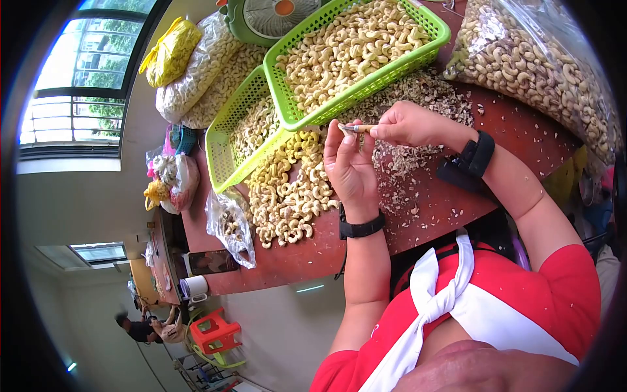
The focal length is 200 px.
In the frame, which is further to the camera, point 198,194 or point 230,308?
point 230,308

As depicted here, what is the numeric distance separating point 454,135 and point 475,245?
23.3 centimetres

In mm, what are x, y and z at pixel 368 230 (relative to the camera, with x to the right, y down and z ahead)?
(69, 51, 295)

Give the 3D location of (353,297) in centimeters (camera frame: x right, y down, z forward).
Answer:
(5.4, 17.8, 32.2)

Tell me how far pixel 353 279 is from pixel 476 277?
0.206 m

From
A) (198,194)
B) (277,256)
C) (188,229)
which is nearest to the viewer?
(277,256)

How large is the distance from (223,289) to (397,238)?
724 millimetres

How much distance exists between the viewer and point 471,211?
260 mm

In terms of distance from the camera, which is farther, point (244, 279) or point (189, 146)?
point (189, 146)

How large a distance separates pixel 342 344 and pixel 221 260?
0.497m

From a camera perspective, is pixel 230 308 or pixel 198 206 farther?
pixel 230 308

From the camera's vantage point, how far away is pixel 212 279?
0.739 meters

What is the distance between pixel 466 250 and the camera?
21.3 cm

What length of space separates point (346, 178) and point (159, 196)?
2.694 ft

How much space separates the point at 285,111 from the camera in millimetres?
367

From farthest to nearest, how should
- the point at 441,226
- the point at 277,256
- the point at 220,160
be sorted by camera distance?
1. the point at 220,160
2. the point at 277,256
3. the point at 441,226

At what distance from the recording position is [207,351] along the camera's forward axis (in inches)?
53.71

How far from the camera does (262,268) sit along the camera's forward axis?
538mm

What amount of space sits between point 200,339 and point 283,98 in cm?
211.3

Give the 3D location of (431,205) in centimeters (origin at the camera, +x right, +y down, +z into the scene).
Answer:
(18.1, 1.5, 29.9)

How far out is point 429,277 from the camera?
8.66 inches

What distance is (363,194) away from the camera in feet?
0.923

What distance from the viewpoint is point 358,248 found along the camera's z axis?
0.999 feet
